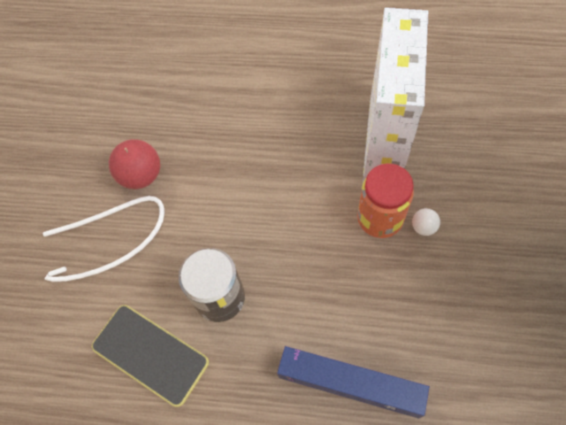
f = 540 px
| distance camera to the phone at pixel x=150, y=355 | 75 cm |
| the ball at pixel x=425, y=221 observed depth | 78 cm |
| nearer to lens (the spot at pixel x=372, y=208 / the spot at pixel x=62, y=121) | the spot at pixel x=372, y=208 |
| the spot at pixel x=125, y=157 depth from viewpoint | 82 cm |
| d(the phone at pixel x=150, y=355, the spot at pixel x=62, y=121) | 45 cm |
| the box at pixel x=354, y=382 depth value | 69 cm |
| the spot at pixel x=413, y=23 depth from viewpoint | 72 cm |
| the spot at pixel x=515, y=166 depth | 86 cm |
